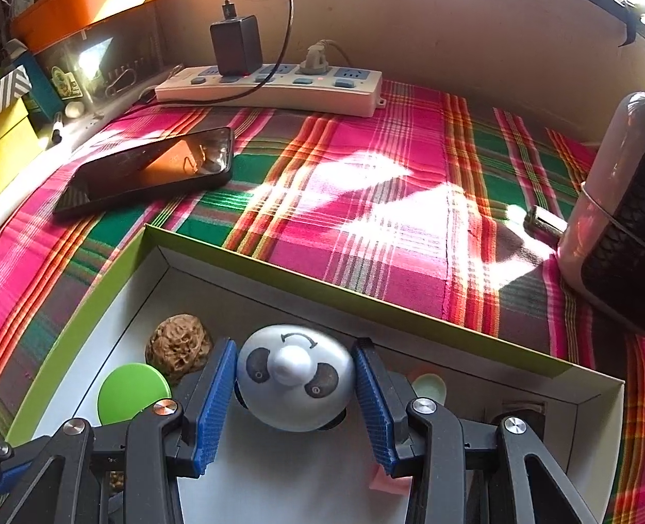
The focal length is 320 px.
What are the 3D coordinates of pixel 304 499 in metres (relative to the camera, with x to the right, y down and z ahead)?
(-0.004, 0.093, 0.100)

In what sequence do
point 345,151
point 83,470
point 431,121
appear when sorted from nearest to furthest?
1. point 83,470
2. point 345,151
3. point 431,121

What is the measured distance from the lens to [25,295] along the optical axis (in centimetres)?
15.4

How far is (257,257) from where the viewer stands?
0.561 feet

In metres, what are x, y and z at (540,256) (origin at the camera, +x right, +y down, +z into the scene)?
(0.144, -0.004, 0.174)

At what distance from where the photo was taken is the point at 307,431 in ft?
0.384

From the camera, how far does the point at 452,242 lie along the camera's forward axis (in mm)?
181

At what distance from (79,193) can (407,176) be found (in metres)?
0.261

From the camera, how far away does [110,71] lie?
335 millimetres

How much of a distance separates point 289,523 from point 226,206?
7.16 inches

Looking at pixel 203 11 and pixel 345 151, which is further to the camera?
pixel 203 11

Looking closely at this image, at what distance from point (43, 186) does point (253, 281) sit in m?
0.296

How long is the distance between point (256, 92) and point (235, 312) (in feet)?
0.774

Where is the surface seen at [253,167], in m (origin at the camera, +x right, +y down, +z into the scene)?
(-0.050, -0.070, 0.224)

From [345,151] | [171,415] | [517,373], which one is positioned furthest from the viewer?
[345,151]

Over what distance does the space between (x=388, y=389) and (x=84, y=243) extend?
0.714ft

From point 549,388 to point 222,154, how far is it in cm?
24.8

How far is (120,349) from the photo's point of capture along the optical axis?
13.5 cm

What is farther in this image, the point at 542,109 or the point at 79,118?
the point at 79,118

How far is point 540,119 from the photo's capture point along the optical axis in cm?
31.5

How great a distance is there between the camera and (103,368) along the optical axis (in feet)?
0.417

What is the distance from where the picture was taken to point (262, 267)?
0.418 ft

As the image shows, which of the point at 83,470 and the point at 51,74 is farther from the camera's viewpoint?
the point at 51,74
